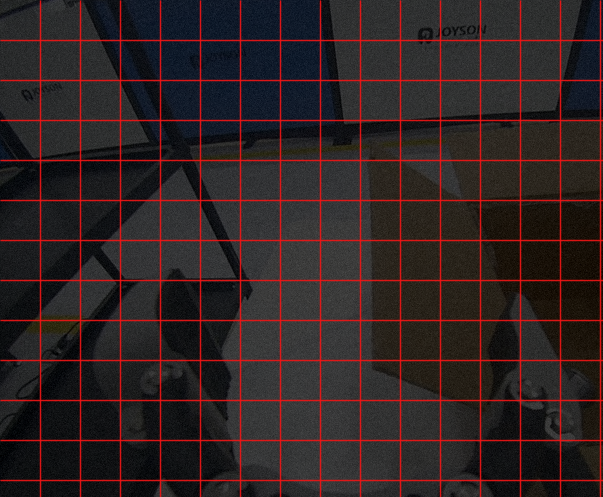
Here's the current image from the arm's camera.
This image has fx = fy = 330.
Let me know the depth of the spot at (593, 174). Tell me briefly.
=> The spot at (593, 174) sits about 29.8 cm away.
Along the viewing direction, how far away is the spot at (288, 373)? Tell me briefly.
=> Estimated at 38.6 cm.
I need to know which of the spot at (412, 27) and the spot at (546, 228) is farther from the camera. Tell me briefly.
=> The spot at (412, 27) is more distant.
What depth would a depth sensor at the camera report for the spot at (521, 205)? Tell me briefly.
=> That's 29.9 cm.
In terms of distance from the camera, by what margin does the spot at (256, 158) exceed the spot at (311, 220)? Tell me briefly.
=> The spot at (256, 158) is 183.4 cm farther back.
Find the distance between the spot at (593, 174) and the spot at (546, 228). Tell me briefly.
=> It's about 7.3 cm.
